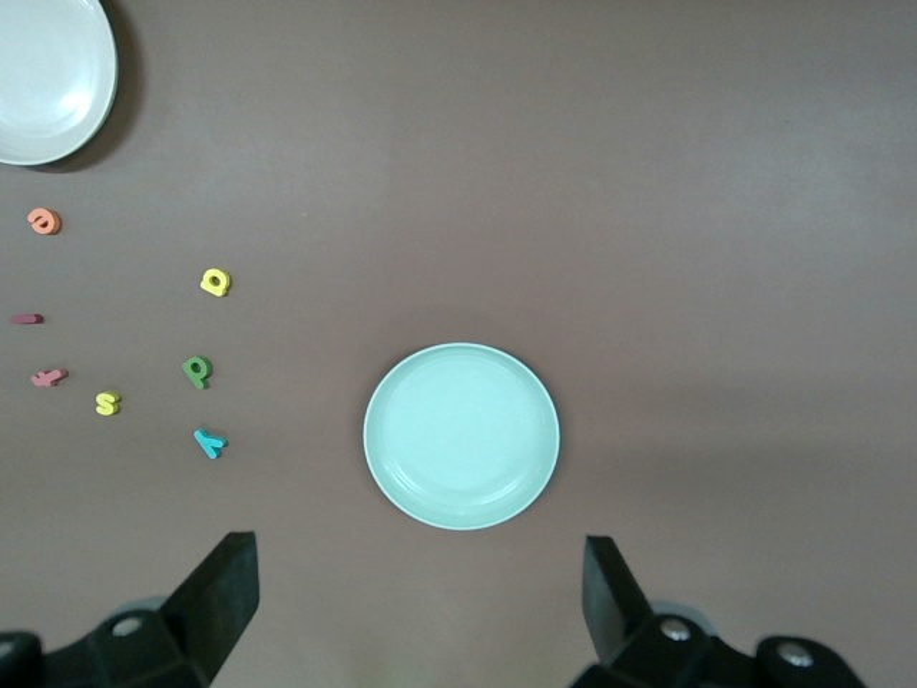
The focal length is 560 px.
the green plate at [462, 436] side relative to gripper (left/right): right
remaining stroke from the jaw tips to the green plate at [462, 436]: 16 in
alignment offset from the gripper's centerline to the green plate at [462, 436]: 1 in to the right / 3 in down
